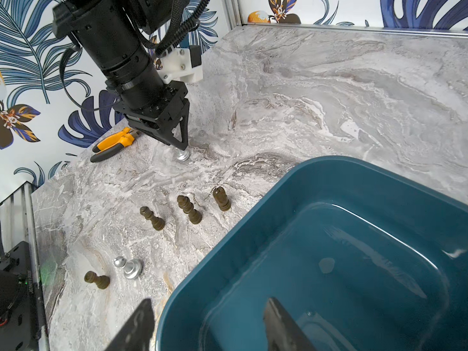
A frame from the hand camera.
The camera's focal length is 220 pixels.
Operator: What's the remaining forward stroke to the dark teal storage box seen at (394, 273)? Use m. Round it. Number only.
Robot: 0.08
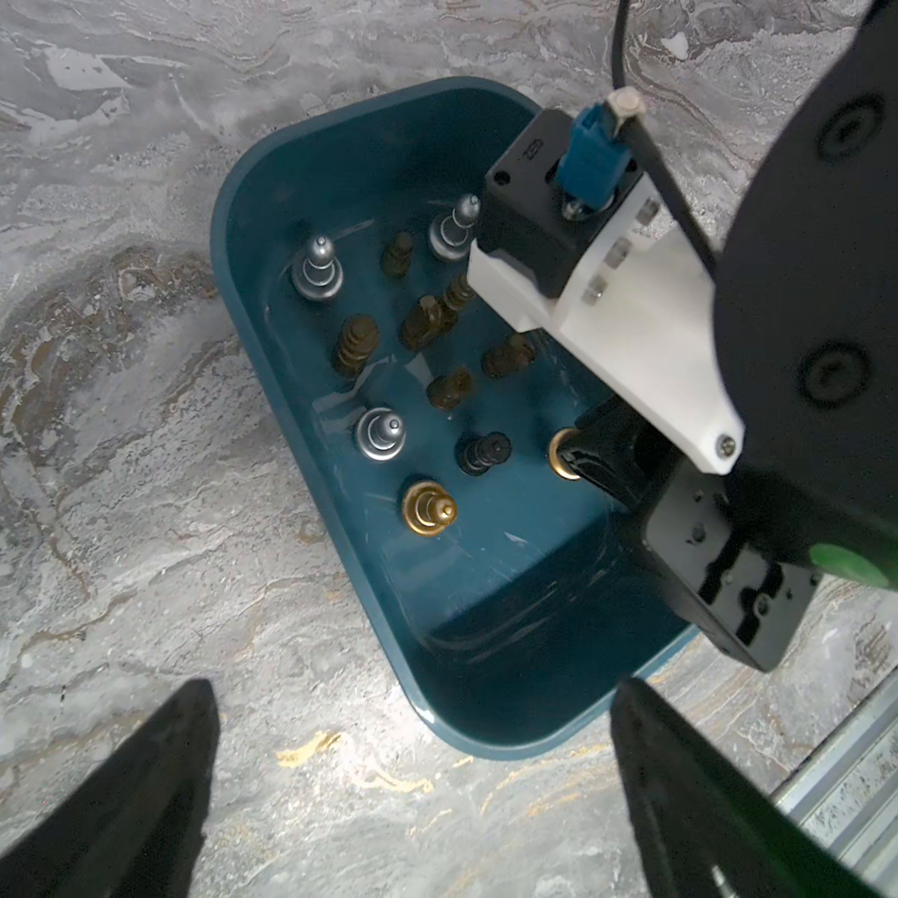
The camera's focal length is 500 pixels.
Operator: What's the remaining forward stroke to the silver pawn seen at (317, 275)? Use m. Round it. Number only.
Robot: 0.18
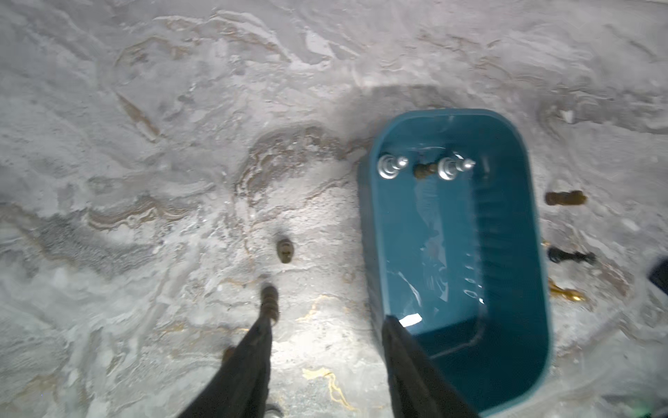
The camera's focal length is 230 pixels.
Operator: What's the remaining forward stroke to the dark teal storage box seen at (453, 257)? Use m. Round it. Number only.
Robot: 0.15
